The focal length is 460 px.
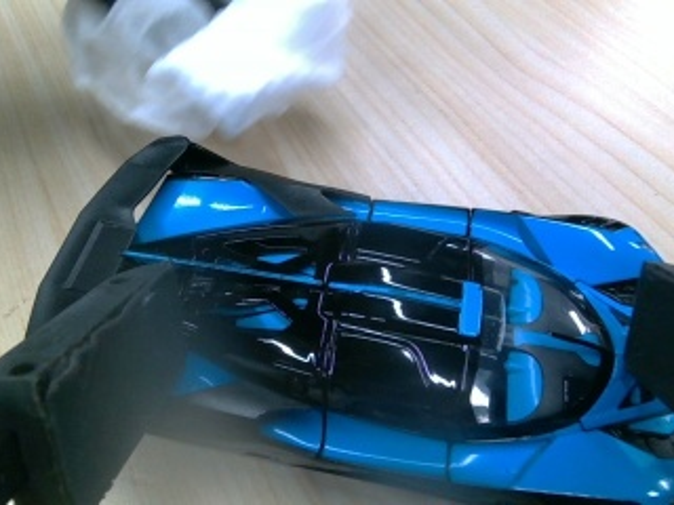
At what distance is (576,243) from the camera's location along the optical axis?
4.11 inches

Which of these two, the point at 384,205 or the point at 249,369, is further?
the point at 384,205

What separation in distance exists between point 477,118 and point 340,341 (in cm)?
10.7

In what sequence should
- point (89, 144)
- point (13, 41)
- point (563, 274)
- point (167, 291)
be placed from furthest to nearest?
point (13, 41) → point (89, 144) → point (563, 274) → point (167, 291)

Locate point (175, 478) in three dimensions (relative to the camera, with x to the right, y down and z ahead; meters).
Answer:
(-0.038, 0.053, 0.109)

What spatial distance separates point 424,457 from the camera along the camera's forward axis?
0.086 meters

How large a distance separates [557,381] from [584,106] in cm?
11.3

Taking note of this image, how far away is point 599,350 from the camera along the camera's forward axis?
0.093 m

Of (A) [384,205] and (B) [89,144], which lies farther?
(B) [89,144]

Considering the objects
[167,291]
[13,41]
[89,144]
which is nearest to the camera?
[167,291]

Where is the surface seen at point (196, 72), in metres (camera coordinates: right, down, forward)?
(-0.036, -0.046, 0.120)

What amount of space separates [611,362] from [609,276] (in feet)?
0.069

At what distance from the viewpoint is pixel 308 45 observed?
0.418 ft

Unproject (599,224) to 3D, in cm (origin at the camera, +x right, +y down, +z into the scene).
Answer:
(6.3, -0.7, 10.6)

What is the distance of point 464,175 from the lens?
14.7 cm

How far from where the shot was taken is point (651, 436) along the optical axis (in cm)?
8.6

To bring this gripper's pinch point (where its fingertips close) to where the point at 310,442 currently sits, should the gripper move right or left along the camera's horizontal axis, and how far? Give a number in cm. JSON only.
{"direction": "left", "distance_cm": 2.0}

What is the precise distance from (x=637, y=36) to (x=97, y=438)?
8.64 inches

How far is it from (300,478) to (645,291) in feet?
0.272

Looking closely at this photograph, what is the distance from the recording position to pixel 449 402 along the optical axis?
0.086 metres

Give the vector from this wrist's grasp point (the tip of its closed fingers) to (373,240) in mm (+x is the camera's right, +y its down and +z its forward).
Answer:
(-7, -9, -13)

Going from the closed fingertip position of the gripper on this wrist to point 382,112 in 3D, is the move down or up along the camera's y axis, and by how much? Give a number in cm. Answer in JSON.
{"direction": "up", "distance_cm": 5.7}

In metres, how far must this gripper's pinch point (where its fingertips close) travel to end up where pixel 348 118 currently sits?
0.076

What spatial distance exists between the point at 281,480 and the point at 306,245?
55 mm

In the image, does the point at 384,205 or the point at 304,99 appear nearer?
the point at 384,205

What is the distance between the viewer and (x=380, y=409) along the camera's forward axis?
0.087 m

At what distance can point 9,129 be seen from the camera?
176 mm
